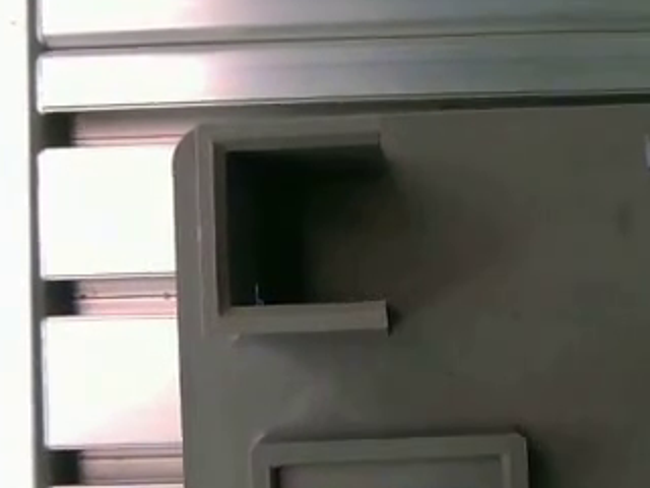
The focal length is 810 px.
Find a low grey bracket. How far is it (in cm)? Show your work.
Position in the image: (484, 466)
Opposite edges: (250, 483), (526, 472)
Size in the image = √((526 − 250)² + (483 − 472)²) = 276 px
Physical size ≈ 5.8 cm
Distance from the camera = focal length × physical size / size in the image = 810 × 5.8 / 276 = 17.0 cm
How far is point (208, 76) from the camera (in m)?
0.190
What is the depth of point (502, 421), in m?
0.180
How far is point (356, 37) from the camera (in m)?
0.191
